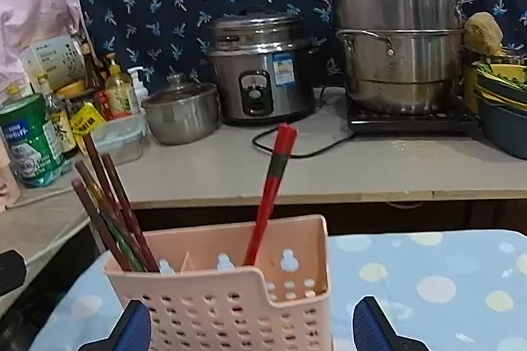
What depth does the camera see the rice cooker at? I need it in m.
Roughly 0.772 m.

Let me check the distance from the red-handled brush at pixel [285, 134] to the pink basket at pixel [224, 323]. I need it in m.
Roughly 0.158 m.

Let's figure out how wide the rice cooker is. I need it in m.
Roughly 0.218 m.

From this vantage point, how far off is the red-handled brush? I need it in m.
Roughly 0.268 m.

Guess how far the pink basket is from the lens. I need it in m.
Roughly 0.300 m.

